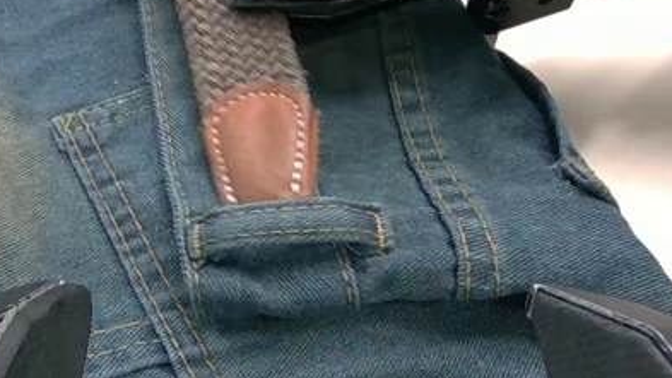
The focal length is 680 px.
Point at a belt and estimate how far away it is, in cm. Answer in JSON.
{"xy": [231, 29], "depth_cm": 20.8}
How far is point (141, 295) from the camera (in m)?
0.185
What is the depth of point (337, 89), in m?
0.223
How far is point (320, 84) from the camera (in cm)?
22.3
